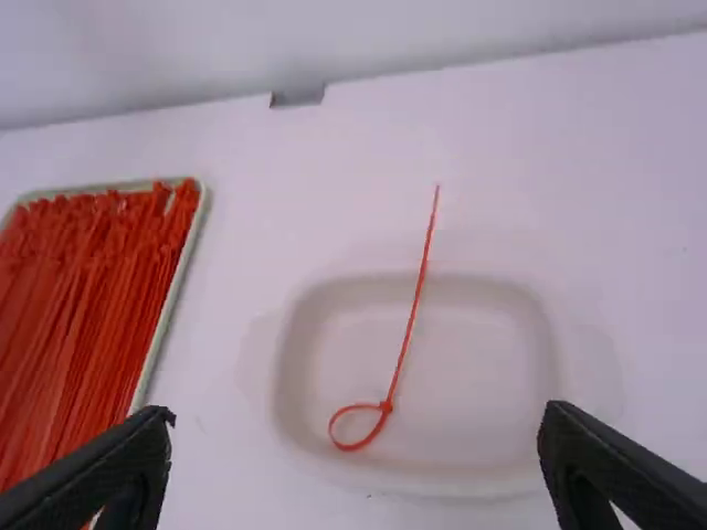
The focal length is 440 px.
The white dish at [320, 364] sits 32.8 centimeters from the camera.
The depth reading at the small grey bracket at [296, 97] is 50.5 centimeters.
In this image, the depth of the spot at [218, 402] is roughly 33.8 centimeters.
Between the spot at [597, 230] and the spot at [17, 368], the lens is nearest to the spot at [597, 230].
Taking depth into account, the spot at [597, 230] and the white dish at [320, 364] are 23.7 centimeters apart.
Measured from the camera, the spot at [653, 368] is 27.8 centimeters away.
